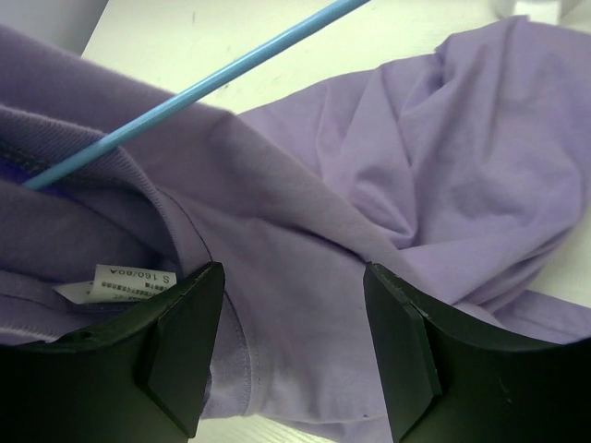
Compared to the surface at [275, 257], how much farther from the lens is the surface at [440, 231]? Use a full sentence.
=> Along the optical axis, the surface at [440, 231] is offset behind the surface at [275, 257] by 6.6 cm.
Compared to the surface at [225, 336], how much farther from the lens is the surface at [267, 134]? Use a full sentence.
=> Along the optical axis, the surface at [267, 134] is offset behind the surface at [225, 336] by 17.0 cm.
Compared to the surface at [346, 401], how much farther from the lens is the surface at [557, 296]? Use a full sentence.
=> Along the optical axis, the surface at [557, 296] is offset behind the surface at [346, 401] by 2.9 cm.
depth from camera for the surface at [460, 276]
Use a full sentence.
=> The z-distance from the camera to the surface at [460, 276] is 19.4 cm.
